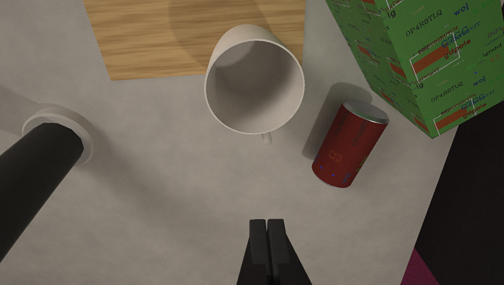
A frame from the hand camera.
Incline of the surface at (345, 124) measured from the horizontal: 62°
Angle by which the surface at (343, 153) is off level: 33°
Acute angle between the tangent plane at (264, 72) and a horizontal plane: 0°
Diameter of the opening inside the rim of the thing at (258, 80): 9.3 cm
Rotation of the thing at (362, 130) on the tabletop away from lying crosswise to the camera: 75°
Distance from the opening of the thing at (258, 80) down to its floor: 10.2 cm
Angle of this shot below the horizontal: 57°
